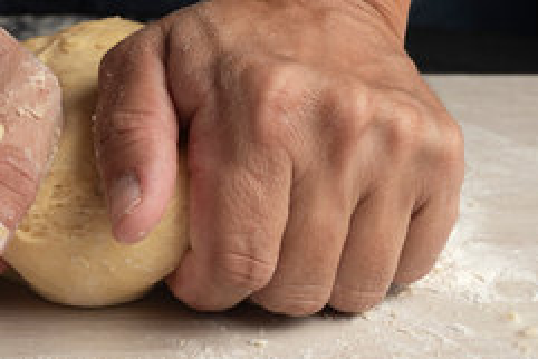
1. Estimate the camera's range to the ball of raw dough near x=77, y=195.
The depth is 0.592 meters.
